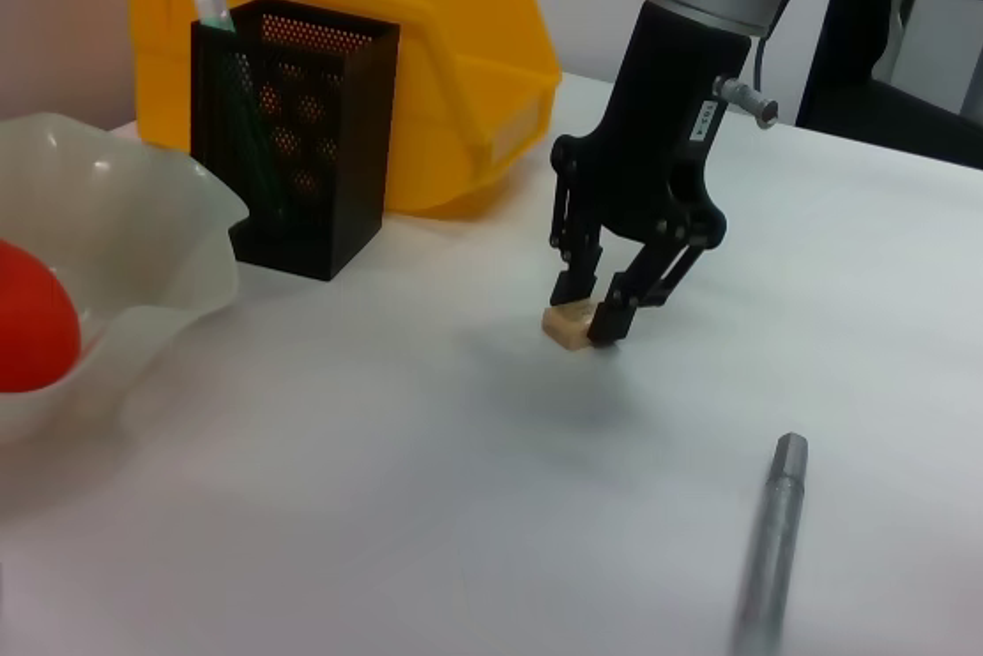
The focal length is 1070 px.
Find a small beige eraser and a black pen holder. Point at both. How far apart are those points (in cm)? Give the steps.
Small beige eraser: pixel (568, 322), depth ≈ 48.2 cm
Black pen holder: pixel (292, 91), depth ≈ 46.7 cm
Gap in the image plane ≈ 15.7 cm
Depth gap = 48.2 − 46.7 = 1.5 cm
Total distance = √(gap in the image plane² + depth gap²) = √(15.7² + 1.5²) = 15.8 cm
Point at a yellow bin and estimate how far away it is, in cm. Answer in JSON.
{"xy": [453, 119], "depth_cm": 54.0}
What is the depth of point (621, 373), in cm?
47.0
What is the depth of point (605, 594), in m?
0.348
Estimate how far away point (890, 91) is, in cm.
203.1
